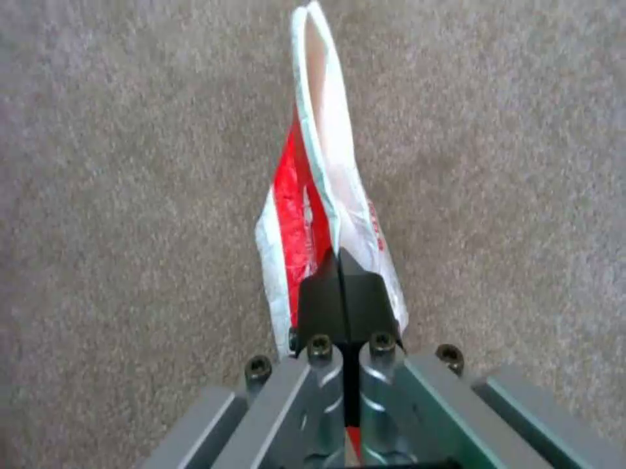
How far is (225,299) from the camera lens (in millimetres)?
190

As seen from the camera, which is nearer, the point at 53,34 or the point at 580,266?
the point at 53,34

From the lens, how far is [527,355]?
0.21 metres

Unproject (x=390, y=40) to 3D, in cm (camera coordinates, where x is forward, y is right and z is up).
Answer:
(21.8, 5.4, 9.8)

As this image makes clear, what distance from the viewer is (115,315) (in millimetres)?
181

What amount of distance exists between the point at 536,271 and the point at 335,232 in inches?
6.62

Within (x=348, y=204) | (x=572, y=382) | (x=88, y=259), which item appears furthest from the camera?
(x=572, y=382)

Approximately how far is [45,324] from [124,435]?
6.4 centimetres

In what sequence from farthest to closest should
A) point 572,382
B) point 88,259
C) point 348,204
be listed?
point 572,382, point 88,259, point 348,204

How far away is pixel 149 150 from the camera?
191mm

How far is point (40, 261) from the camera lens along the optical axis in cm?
17.8

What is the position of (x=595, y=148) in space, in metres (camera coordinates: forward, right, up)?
(0.234, 0.209, 0.045)

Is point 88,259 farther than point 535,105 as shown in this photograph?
No

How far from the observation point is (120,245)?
0.18 meters

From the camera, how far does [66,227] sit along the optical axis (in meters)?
0.18

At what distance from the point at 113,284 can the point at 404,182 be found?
0.601 ft

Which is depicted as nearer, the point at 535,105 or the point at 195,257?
the point at 195,257

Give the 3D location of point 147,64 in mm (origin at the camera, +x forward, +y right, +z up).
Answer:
(195, -101, 76)

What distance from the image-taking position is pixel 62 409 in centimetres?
17.3

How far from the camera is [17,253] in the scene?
0.18m

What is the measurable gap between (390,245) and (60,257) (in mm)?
194

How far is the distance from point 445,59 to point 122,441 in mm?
270

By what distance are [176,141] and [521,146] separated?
0.23 meters
